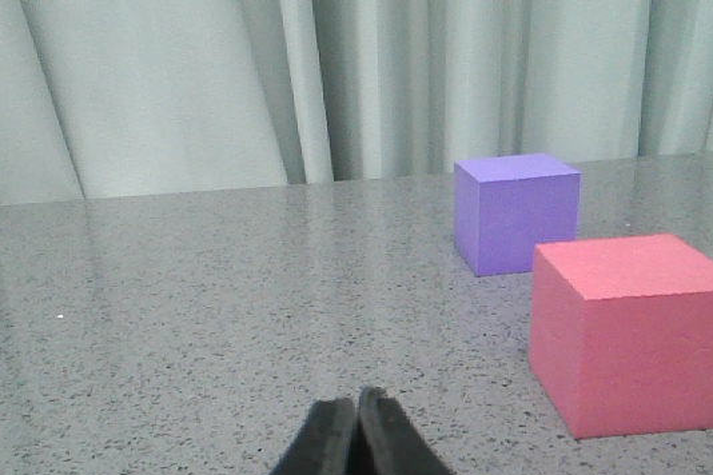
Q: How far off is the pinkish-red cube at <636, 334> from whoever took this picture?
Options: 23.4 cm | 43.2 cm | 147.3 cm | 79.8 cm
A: 23.4 cm
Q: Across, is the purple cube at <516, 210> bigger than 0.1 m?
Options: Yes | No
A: No
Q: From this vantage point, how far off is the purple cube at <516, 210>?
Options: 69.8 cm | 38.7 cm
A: 38.7 cm
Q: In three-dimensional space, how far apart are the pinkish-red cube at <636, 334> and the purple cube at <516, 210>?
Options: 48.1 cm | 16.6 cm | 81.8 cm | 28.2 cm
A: 16.6 cm
